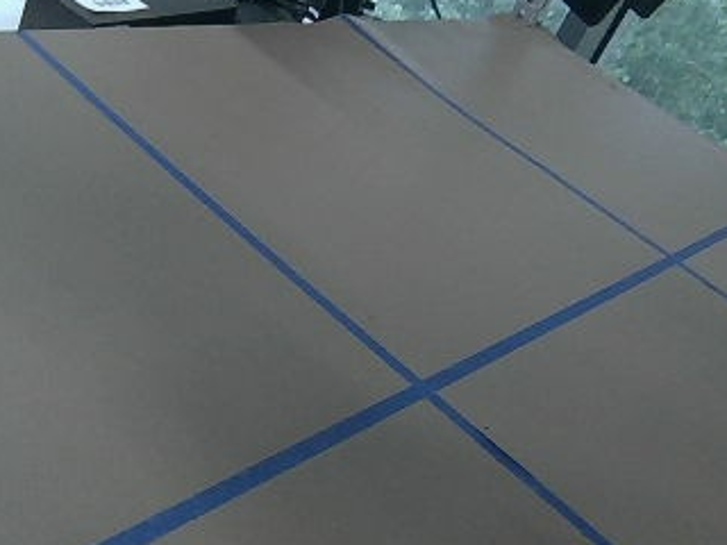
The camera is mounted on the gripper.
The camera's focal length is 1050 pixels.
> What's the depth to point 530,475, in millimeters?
Point 530,475 sits about 575 mm away.
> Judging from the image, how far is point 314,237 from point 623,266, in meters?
Just about 0.295 m.
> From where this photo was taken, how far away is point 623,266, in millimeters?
Point 623,266 sits about 862 mm away.
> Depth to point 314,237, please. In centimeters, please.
It's 68.5 cm away.
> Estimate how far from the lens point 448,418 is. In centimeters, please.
I'd estimate 58.5 cm.
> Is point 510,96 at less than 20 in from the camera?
no
